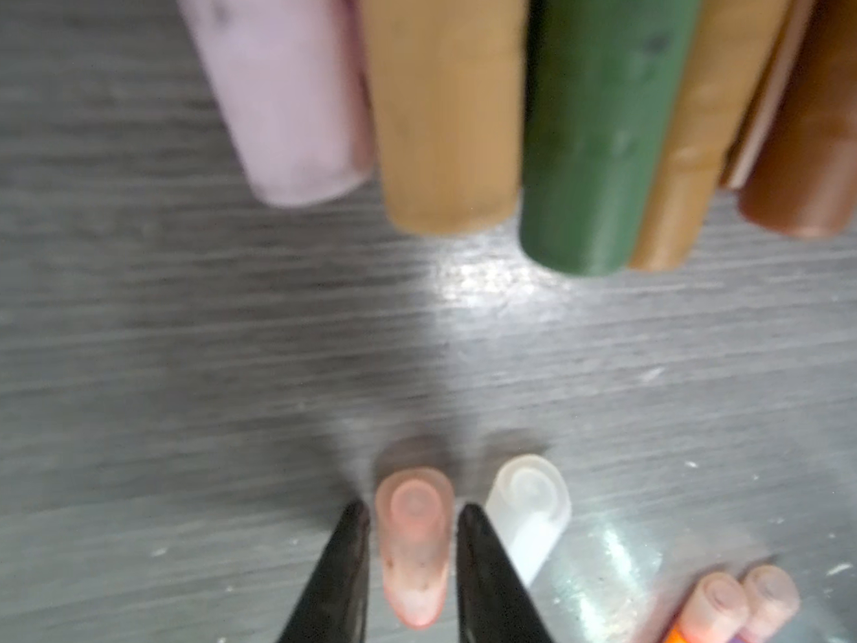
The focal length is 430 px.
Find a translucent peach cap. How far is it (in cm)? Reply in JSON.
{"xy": [416, 560], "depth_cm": 8.6}
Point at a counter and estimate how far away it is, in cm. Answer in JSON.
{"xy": [41, 386], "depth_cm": 6.2}
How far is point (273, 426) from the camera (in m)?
0.076
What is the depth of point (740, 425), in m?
0.108
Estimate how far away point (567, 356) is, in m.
0.081
